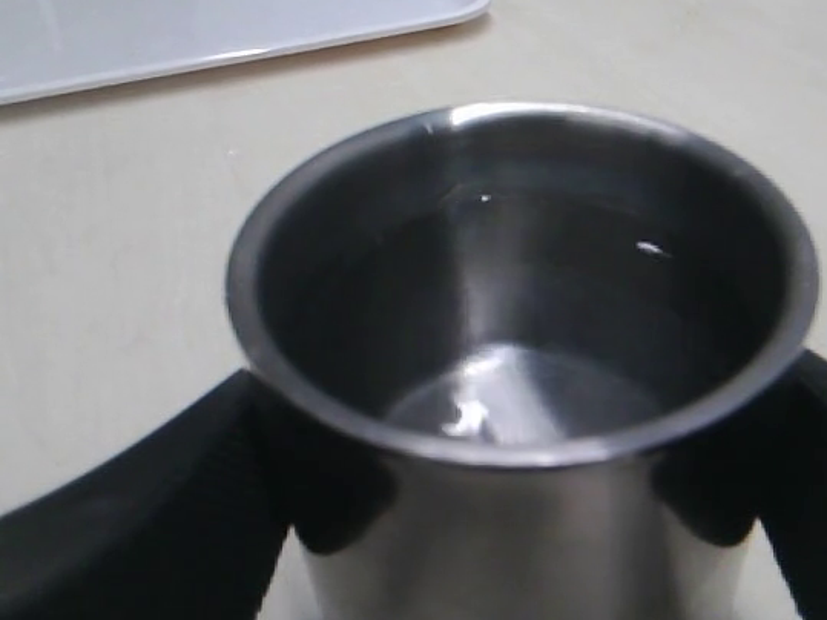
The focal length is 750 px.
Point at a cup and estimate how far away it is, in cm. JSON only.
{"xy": [519, 319], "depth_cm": 14.9}
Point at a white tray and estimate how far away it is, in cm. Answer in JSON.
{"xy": [128, 9], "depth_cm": 39.8}
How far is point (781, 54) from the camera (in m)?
0.351
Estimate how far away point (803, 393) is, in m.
0.097
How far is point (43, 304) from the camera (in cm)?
21.3
